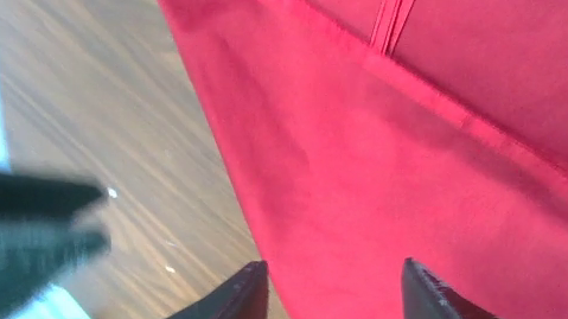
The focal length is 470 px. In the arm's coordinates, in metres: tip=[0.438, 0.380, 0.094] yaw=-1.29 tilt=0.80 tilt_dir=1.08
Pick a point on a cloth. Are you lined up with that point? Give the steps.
Cloth: pixel (472, 99)
Going straight down, the gripper lands at: (435, 206)
Error right in the picture ≈ 0.013 m
Error up in the picture ≈ 0.048 m
Picture right, in the arm's axes = (cos(yaw), sin(yaw)) = (cos(-1.29), sin(-1.29)) = (0.277, -0.961)
Picture up, in the arm's axes = (-sin(yaw), cos(yaw)) = (0.961, 0.277)
Move = error right × picture right + error up × picture up = 0.013 × (0.277, -0.961) + 0.048 × (0.961, 0.277) = (0.050, 0.001) m
Goal = tip + move = (0.438, 0.380) + (0.050, 0.001) = (0.488, 0.381) m
Length of the move = √(0.050² + 0.001²) = 0.050 m
Lined up (within 0.02 m)? 0.050 ≥ 0.02, so no
